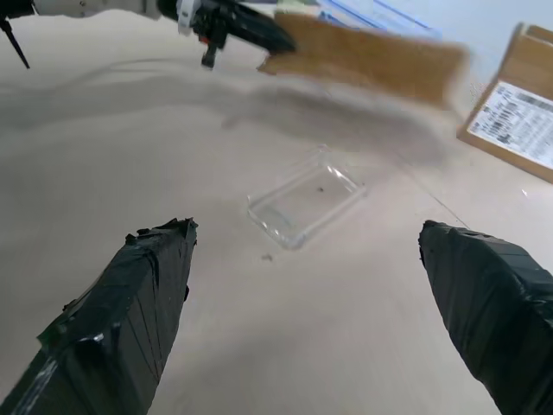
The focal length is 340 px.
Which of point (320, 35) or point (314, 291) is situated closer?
point (314, 291)

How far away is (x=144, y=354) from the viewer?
67mm

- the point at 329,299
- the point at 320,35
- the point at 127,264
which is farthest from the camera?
the point at 320,35

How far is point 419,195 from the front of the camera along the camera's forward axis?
13.86 inches

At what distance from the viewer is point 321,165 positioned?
0.352 m

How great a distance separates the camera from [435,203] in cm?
35.0

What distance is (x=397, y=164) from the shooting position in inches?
15.24

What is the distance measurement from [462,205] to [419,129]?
0.479ft

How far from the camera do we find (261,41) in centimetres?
35.7

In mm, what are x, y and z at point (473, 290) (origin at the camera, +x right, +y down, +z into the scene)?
(44, 18, 74)

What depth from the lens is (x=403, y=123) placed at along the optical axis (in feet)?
1.524

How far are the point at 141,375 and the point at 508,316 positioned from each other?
0.071m

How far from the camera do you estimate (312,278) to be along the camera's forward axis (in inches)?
9.88

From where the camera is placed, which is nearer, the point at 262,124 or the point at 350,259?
the point at 350,259

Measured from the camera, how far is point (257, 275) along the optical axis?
0.245m

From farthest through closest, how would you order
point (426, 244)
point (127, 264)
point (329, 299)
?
point (329, 299) > point (426, 244) > point (127, 264)

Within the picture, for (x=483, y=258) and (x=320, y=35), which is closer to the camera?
(x=483, y=258)

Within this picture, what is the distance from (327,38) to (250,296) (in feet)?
0.927

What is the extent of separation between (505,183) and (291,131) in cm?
27.2

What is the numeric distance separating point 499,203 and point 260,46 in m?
0.318

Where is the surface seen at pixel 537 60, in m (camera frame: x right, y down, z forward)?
(0.280, -0.154, 0.356)

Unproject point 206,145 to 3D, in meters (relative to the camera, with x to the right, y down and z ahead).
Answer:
(-0.066, -0.061, 0.339)

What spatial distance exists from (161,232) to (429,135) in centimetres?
45.4
